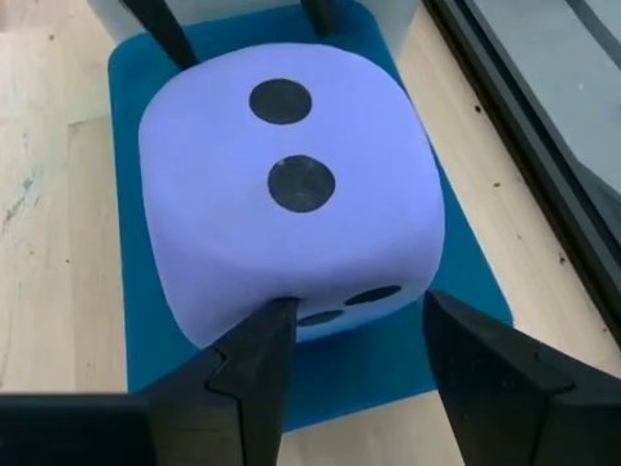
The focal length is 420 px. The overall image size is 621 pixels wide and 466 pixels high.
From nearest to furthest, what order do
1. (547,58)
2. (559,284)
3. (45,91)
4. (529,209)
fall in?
(559,284) → (529,209) → (45,91) → (547,58)

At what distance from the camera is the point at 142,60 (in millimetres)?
200

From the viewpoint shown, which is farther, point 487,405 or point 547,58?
point 547,58

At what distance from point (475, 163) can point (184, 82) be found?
0.187 metres

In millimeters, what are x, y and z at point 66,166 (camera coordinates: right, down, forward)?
(-149, -41, 256)

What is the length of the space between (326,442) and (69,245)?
171 mm

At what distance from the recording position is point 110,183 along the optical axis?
249 millimetres

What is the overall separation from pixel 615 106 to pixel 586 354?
4.963 feet

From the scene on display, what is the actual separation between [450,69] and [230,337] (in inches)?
10.54

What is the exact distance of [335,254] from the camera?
95 millimetres

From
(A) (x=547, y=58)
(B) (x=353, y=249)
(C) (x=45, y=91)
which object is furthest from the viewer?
(A) (x=547, y=58)

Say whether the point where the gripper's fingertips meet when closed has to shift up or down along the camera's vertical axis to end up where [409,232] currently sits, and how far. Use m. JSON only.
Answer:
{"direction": "up", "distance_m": 0.019}

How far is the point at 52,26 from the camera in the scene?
317mm

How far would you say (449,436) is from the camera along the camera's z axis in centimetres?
18.0

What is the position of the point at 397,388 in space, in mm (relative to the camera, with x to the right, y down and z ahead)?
(29, 52, 138)

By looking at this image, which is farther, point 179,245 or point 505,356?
point 179,245

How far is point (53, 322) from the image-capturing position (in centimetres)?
21.0

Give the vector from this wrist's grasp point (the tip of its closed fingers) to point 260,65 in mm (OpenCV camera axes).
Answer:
(-26, -66, 7)

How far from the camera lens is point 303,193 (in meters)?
0.100

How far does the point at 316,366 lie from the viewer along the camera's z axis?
0.142 m

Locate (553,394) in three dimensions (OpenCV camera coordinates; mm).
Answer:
(33, 22, 56)

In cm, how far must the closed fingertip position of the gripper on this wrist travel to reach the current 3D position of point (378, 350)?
4.3

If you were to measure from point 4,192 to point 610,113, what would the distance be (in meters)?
1.623

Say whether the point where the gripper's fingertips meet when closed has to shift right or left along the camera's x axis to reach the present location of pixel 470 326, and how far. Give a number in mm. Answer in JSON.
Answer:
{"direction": "right", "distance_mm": 19}

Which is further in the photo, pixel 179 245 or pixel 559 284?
pixel 559 284

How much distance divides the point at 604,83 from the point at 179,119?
5.617 ft

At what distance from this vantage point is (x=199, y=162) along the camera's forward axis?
4.06 inches
